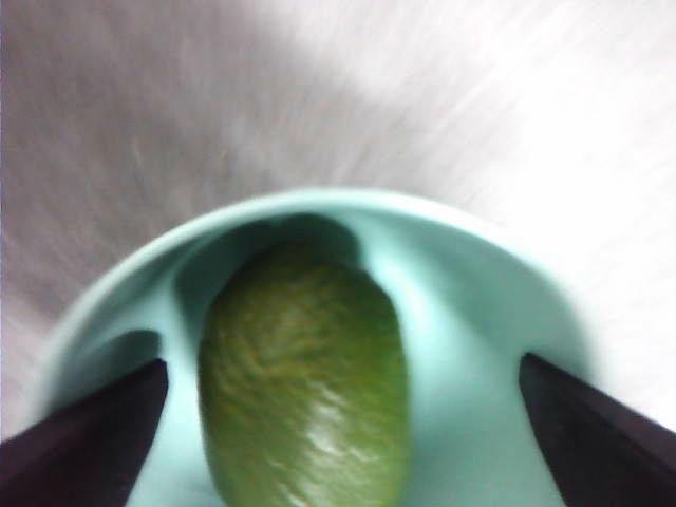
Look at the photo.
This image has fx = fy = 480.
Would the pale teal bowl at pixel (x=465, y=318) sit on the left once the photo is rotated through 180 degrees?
yes

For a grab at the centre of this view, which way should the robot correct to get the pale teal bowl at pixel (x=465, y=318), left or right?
right

